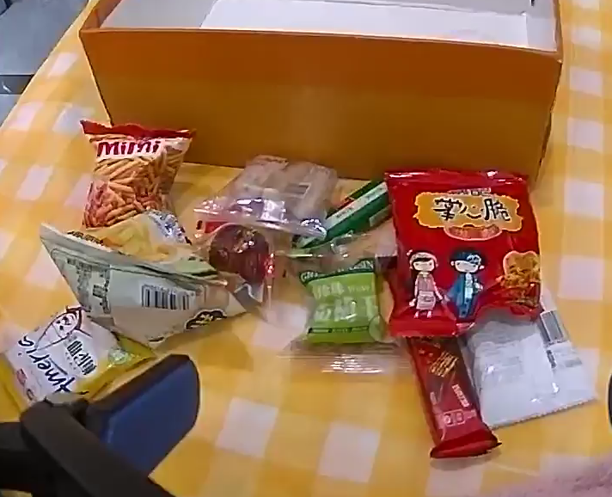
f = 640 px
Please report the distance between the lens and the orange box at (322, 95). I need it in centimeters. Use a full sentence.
Looking through the camera, the orange box at (322, 95) is about 37.7 centimetres away.
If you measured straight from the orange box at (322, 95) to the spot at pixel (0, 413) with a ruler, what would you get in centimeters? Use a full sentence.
The spot at pixel (0, 413) lies at a distance from the orange box at (322, 95) of about 27.8 centimetres.
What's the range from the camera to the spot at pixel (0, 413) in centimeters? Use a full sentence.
Looking through the camera, the spot at pixel (0, 413) is about 35.8 centimetres away.
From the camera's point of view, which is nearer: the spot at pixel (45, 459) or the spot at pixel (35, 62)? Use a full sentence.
Of the spot at pixel (45, 459) and the spot at pixel (35, 62), the lower depth value goes to the spot at pixel (45, 459).
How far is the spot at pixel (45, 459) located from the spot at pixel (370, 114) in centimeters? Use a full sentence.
The vector from the spot at pixel (45, 459) to the spot at pixel (370, 114) has a length of 32.8 centimetres.
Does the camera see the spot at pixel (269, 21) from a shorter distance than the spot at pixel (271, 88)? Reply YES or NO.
NO
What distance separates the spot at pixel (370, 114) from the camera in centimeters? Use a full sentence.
The camera's distance to the spot at pixel (370, 114) comes out to 38.0 centimetres.
